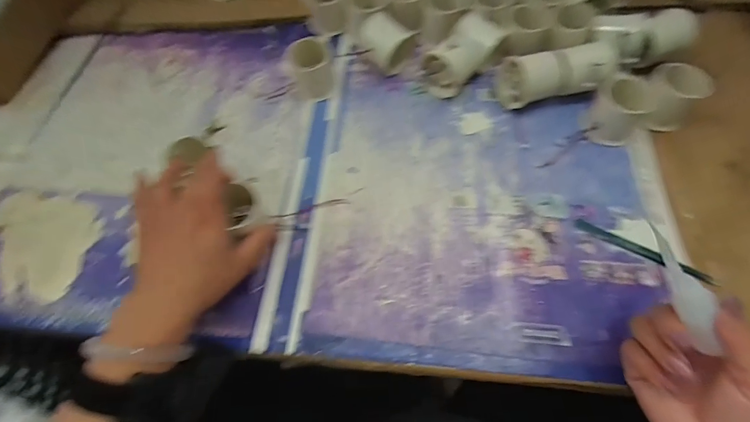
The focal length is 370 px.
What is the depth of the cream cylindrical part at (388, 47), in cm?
45.7
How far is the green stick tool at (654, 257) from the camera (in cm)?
35.5
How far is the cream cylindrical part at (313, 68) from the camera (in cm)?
44.4
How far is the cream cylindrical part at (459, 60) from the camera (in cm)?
44.6
